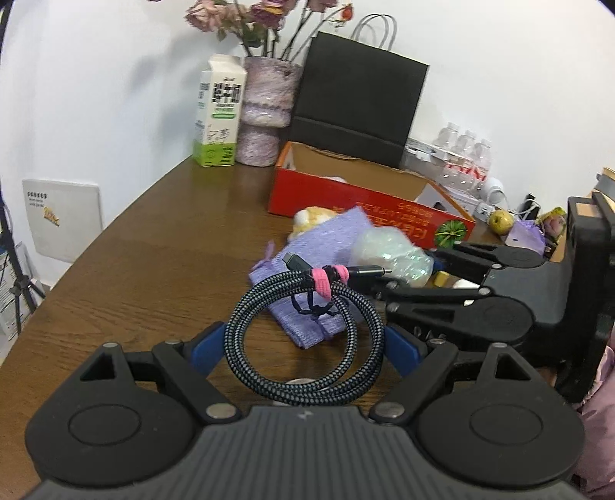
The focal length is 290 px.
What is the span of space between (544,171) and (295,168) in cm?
85.7

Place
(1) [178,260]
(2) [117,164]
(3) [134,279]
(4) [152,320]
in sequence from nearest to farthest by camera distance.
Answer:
1. (4) [152,320]
2. (3) [134,279]
3. (1) [178,260]
4. (2) [117,164]

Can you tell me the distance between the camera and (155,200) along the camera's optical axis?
374mm

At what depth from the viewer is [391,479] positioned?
3.8 cm

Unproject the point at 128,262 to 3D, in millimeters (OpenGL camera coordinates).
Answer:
(-181, -6, -254)

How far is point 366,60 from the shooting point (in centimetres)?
48.3

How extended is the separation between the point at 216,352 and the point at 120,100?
796 mm

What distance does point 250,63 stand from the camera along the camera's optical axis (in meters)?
0.474

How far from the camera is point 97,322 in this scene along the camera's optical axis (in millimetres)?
185

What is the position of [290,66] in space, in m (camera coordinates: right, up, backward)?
(-0.030, 0.378, -0.479)

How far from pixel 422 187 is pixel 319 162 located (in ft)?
0.787

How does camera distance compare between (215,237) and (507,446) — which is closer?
(507,446)

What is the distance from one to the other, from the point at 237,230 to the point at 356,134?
0.362m

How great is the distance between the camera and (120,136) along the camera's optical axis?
2.065 ft

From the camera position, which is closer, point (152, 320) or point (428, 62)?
point (152, 320)

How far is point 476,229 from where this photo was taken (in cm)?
62.0

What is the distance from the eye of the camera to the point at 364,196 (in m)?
0.389

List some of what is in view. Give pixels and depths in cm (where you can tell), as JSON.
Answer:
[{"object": "brown table", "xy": [154, 269], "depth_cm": 25.6}, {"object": "milk carton", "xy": [218, 115], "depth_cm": 48.7}, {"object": "apple", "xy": [499, 221], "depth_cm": 61.4}, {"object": "purple drawstring pouch", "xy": [315, 245], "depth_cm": 26.1}, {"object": "coiled black braided cable", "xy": [303, 338]}, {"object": "red cardboard box", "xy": [365, 204]}]
